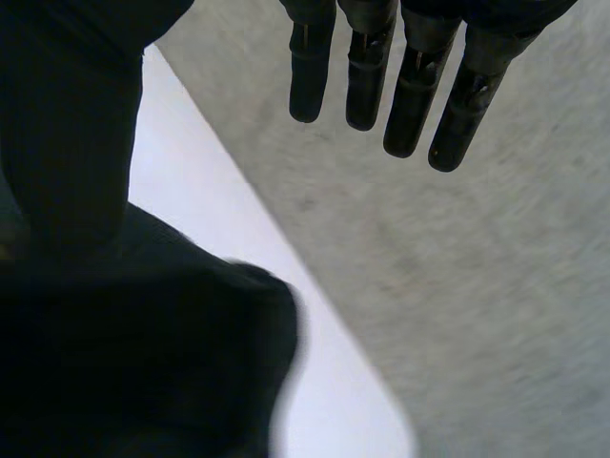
Would you say point 192,204 or point 422,155 is farther from the camera? Reply in plain English. For point 192,204 versus point 422,155, the deeper object is point 422,155.
Say how far point 192,204 is from point 354,262. Reply in plain English. The straight-line distance between point 192,204 and point 354,262 is 30.0 cm.
I'd like to know the distance between point 422,155 and point 156,191. Reply in plain English. The distance separating point 422,155 and point 156,191 is roughly 40.5 cm.
